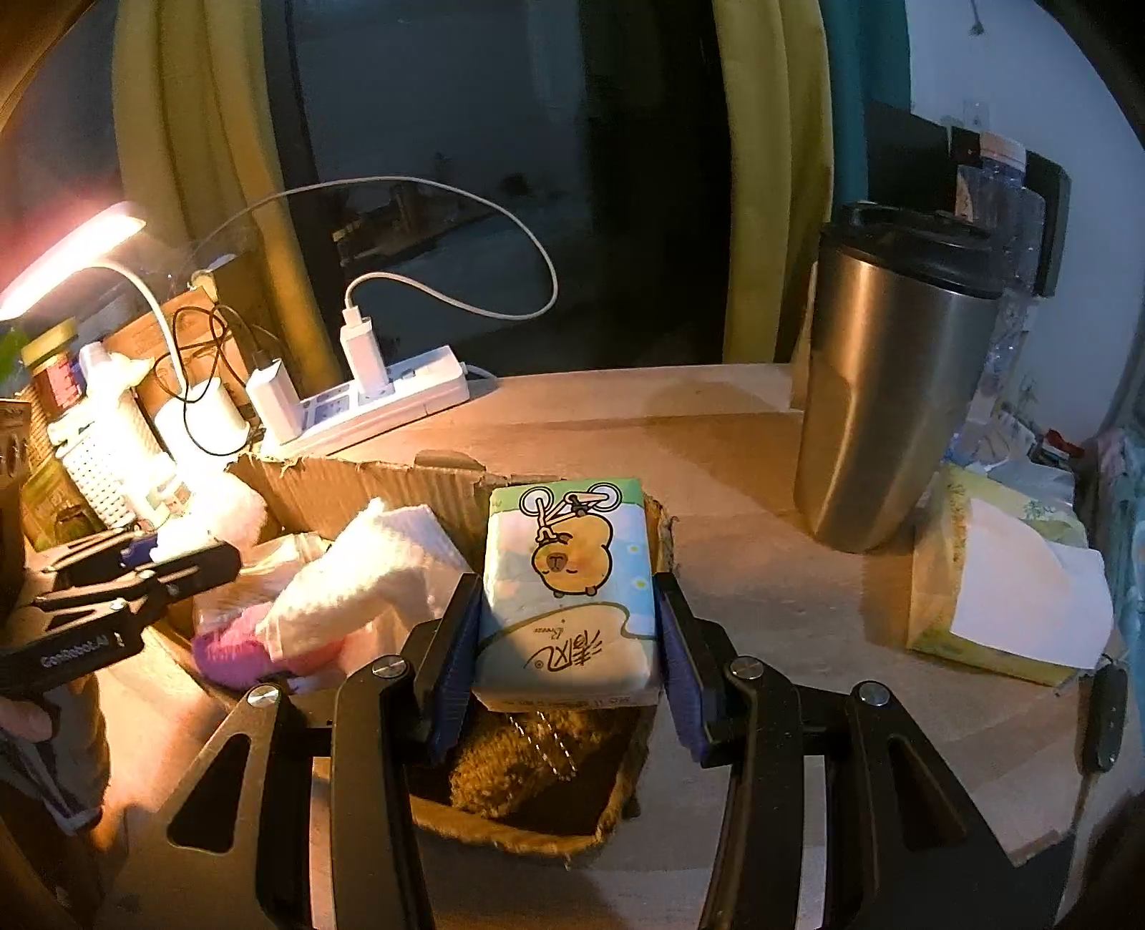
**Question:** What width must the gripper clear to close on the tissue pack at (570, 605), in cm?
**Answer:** 4.2 cm

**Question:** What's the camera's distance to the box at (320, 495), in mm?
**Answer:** 221 mm

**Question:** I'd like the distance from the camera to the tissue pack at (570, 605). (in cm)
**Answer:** 10.4 cm

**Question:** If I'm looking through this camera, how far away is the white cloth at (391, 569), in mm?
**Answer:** 128 mm

